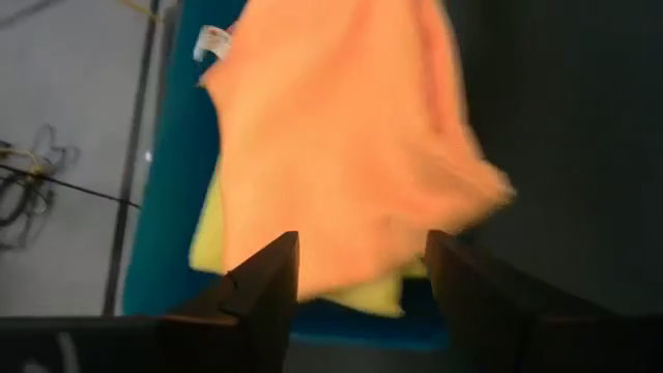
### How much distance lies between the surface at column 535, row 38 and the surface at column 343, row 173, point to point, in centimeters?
17.3 centimeters

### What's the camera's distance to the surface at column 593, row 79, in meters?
0.207 meters

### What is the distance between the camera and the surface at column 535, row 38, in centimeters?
22.8 centimeters

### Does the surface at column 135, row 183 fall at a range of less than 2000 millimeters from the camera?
Yes

